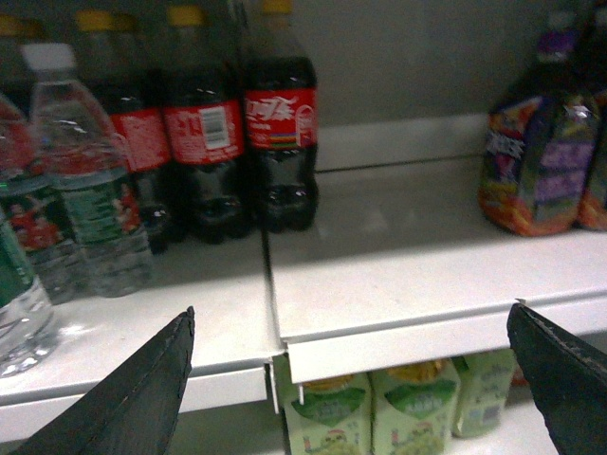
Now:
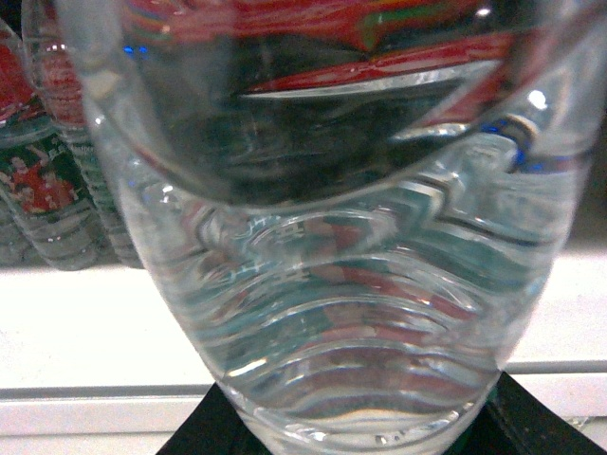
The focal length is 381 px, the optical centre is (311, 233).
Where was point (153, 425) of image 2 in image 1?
hidden
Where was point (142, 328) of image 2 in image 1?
[122, 340]
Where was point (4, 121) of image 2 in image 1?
[8, 176]
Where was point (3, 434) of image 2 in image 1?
out of view
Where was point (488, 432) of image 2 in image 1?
on the gripper
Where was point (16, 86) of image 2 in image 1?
[20, 150]
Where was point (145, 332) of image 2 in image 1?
[125, 342]
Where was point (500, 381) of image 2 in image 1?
on the gripper
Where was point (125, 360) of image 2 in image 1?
[110, 364]
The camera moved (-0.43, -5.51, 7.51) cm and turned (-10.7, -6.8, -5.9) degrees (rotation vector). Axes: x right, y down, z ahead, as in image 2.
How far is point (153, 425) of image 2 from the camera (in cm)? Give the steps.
In image 1: hidden, so can't triangulate
Depth by eye: about 24.3 cm
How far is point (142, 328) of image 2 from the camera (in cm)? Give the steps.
In image 1: (122, 340)
Lens distortion: small
Corrected for the turn = (122, 340) rotated by (10.7, 6.8, 5.9) degrees = (174, 247)
Parallax in y = 247 - 328 = -81 px
Pixels from centre = 247 - 233 = 14 px
Depth = (focal length * move down - pixels from centre * move ahead) / parallax = (381 * (-5.51) - 14 * 7.51) / (-81) = (-2099.31 - 105.14) / (-81) = -2204.45 / (-81) = 27.2 cm
